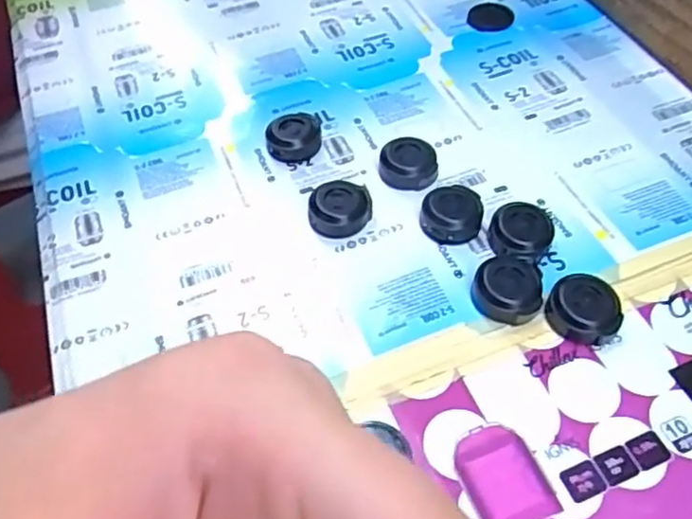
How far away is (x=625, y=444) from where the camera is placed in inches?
10.00

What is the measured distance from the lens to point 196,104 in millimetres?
394

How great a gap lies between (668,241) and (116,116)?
0.311 m

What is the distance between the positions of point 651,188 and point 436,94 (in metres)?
0.131

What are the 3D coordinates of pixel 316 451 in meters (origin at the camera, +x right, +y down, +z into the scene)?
(-0.004, 0.023, 0.082)

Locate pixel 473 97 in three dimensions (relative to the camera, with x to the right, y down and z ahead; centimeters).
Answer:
(7.5, -9.6, 38.4)

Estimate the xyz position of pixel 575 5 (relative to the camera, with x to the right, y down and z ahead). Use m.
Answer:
(0.153, -0.170, 0.433)

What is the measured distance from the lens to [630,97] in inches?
14.74

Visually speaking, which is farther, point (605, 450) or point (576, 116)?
point (576, 116)

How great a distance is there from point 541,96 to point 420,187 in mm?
104

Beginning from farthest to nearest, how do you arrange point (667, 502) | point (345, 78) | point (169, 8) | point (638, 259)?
1. point (169, 8)
2. point (345, 78)
3. point (638, 259)
4. point (667, 502)

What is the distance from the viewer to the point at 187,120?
386 mm

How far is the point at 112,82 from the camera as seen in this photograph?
0.413 m

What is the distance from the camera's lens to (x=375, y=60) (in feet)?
1.350

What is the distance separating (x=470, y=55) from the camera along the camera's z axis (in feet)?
1.328

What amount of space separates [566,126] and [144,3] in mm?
310

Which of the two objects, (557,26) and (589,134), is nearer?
(589,134)

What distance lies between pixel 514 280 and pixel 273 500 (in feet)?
0.719

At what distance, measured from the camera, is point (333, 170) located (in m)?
0.356

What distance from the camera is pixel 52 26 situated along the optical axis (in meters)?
0.451

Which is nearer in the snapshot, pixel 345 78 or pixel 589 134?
pixel 589 134

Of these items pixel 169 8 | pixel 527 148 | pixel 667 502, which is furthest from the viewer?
pixel 169 8

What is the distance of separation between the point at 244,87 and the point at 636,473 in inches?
11.64
